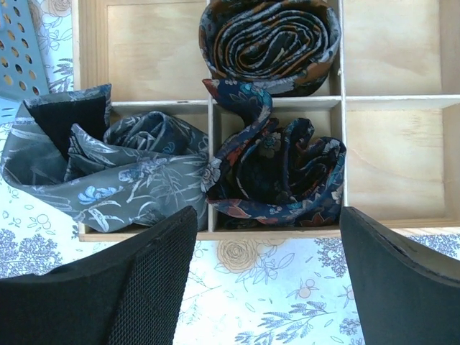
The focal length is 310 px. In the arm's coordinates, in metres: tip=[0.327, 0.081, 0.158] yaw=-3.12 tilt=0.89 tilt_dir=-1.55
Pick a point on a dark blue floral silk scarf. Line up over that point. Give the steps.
Dark blue floral silk scarf: pixel (273, 177)
Going straight down, the gripper lands at: (271, 202)
Error right in the picture ≈ 0.001 m
Error up in the picture ≈ 0.018 m
Picture right, in the arm's axes = (cos(yaw), sin(yaw)) = (cos(-3.12), sin(-3.12)) = (-1.000, -0.022)
Picture up, in the arm's axes = (-sin(yaw), cos(yaw)) = (0.022, -1.000)
Move = error right · picture right + error up · picture up = 0.001 · (-1.000, -0.022) + 0.018 · (0.022, -1.000) = (-0.001, -0.018) m
New position = tip + move = (0.327, 0.081) + (-0.001, -0.018) = (0.326, 0.063) m
Distance to move = √((-0.001)² + (-0.018)²) = 0.018 m
Lined up before moving (within 0.02 m)? 0.018 < 0.02, so yes
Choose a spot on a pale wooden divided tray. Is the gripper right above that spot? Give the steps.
Pale wooden divided tray: pixel (442, 100)
Going straight down, the gripper lands at: (271, 202)
Error right in the picture ≈ 0.148 m
Error up in the picture ≈ 0.084 m
Picture right, in the arm's axes = (cos(yaw), sin(yaw)) = (cos(-3.12), sin(-3.12)) = (-1.000, -0.022)
Picture up, in the arm's axes = (-sin(yaw), cos(yaw)) = (0.022, -1.000)
Move = error right · picture right + error up · picture up = 0.148 · (-1.000, -0.022) + 0.084 · (0.022, -1.000) = (-0.146, -0.087) m
New position = tip + move = (0.327, 0.081) + (-0.146, -0.087) = (0.181, -0.006) m
Distance to move = √((-0.146)² + (-0.087)²) = 0.170 m
Lined up (within 0.02 m)? 0.170 ≥ 0.02, so no
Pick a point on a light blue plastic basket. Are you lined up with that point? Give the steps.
Light blue plastic basket: pixel (6, 55)
Going straight down, the gripper lands at: (271, 202)
Error right in the picture ≈ -0.213 m
Error up in the picture ≈ 0.119 m
Picture right, in the arm's axes = (cos(yaw), sin(yaw)) = (cos(-3.12), sin(-3.12)) = (-1.000, -0.022)
Picture up, in the arm's axes = (-sin(yaw), cos(yaw)) = (0.022, -1.000)
Move = error right · picture right + error up · picture up = -0.213 · (-1.000, -0.022) + 0.119 · (0.022, -1.000) = (0.216, -0.114) m
New position = tip + move = (0.327, 0.081) + (0.216, -0.114) = (0.543, -0.033) m
Distance to move = √(0.216² + (-0.114)²) = 0.244 m
Lined up (within 0.02 m)? 0.244 ≥ 0.02, so no
